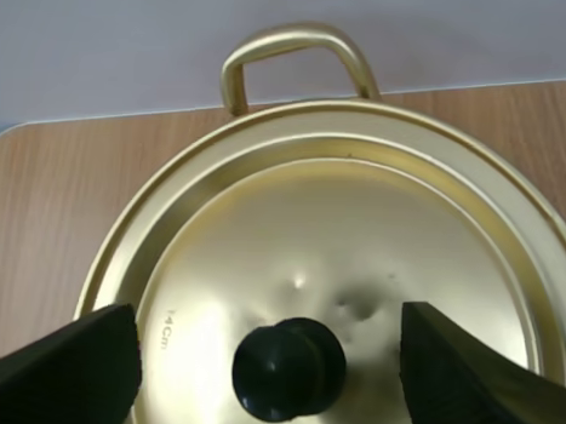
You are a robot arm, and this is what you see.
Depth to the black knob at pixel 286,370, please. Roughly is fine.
12 cm
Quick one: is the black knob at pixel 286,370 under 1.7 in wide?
yes
